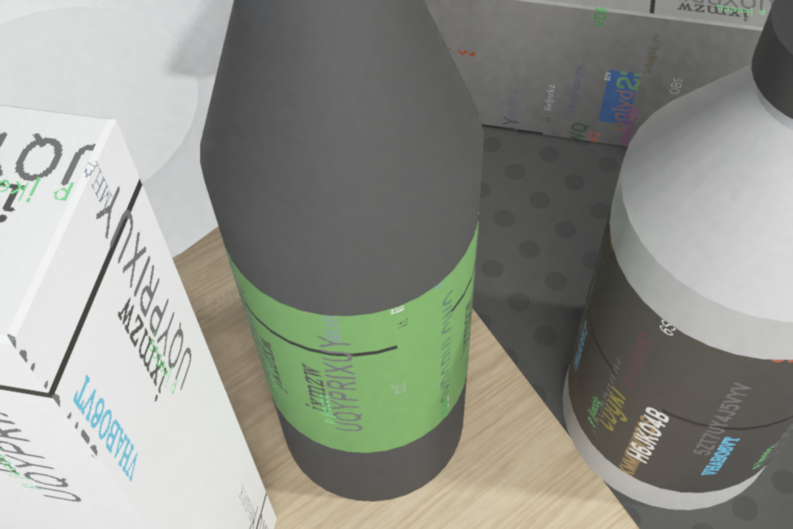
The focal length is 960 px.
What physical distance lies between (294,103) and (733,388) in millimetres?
128

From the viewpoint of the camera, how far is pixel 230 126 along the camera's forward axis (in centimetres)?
17.9

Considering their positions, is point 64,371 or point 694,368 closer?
point 64,371

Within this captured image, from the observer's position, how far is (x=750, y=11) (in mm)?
320

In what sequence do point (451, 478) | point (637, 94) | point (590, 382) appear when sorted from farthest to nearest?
point (637, 94) → point (451, 478) → point (590, 382)

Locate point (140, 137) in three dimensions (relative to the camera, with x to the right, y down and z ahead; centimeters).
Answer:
(-10.2, -5.1, 38.1)

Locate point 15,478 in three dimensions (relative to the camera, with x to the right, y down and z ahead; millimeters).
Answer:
(-70, 39, 174)

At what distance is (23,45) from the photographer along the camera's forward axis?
1.351ft

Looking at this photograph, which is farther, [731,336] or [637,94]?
[637,94]

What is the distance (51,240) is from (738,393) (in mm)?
165

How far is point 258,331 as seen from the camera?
0.763 feet

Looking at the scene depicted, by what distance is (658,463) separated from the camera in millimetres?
272

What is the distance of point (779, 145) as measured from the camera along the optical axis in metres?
0.187

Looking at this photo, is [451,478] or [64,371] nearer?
[64,371]

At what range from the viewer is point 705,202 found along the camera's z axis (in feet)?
0.654

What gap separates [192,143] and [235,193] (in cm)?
19.9

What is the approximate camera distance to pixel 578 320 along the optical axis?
0.334 metres

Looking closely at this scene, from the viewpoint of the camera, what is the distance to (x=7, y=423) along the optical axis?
0.150 meters

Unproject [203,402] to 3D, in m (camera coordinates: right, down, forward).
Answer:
(-0.042, 0.030, 0.207)

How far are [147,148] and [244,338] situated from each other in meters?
0.095

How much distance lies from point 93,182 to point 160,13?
0.300 metres

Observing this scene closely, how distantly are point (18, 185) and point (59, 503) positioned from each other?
7.4 centimetres

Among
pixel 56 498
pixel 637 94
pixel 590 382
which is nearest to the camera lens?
pixel 56 498
